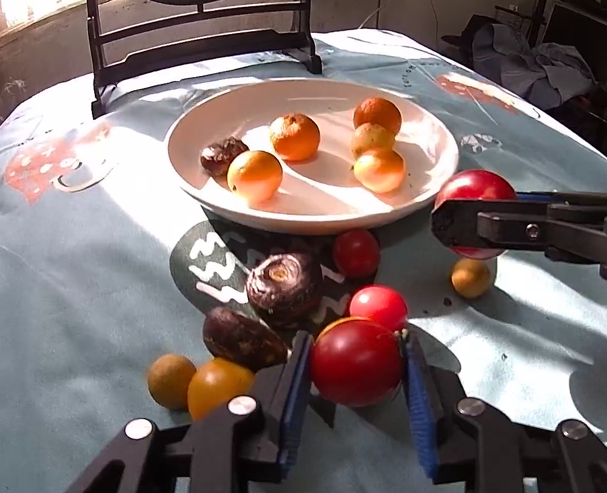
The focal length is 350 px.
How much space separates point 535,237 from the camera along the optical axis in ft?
0.321

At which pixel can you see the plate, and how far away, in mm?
[428,130], 317 mm

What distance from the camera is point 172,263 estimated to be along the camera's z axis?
22.4 cm

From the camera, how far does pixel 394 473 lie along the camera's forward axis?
133 mm

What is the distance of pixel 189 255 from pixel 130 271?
0.145 feet

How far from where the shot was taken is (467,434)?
0.220ft

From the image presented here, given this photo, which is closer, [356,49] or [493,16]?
[356,49]

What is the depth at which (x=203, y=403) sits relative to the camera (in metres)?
0.133

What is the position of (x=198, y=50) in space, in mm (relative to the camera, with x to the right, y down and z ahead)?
(-178, -308, 475)

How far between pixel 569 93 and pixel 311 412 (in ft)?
3.746

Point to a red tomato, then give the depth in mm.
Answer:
[355,361], 100 mm

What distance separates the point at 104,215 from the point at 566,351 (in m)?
0.356

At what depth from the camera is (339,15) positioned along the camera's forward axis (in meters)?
1.016

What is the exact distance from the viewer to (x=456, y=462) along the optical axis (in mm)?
59

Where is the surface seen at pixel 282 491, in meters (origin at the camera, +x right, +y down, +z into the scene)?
(-0.014, 0.109, 0.129)

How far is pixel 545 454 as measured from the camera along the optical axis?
55mm

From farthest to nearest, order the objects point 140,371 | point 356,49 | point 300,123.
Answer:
1. point 356,49
2. point 300,123
3. point 140,371

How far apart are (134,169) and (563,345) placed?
1.246ft

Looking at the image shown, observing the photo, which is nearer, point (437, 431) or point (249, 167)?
point (437, 431)
